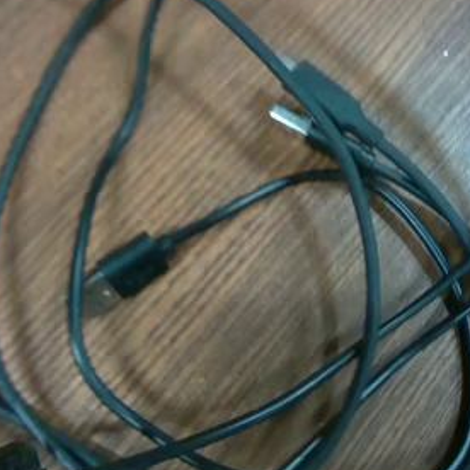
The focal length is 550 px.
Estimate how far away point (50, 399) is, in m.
0.150
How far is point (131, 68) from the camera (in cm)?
17.5
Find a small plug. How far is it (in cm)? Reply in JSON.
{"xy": [130, 269], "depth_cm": 15.1}
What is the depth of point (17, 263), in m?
0.157
